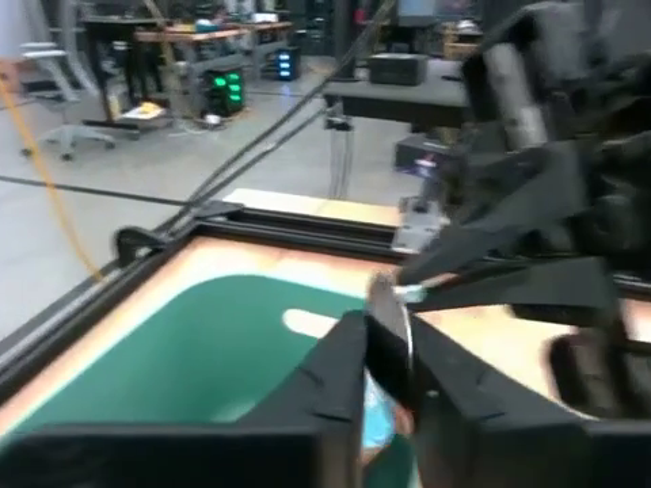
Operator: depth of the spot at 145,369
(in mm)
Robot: Approximately 280 millimeters.
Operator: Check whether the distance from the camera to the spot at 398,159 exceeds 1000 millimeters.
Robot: Yep.
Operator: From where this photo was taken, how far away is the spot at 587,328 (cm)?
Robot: Approximately 18.4 centimeters.
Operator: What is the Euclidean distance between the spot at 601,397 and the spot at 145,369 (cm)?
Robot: Approximately 25.2 centimeters.
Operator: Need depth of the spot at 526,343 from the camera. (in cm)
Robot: Approximately 43.5 centimeters.
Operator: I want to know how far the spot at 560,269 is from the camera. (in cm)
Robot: Approximately 16.4 centimeters.
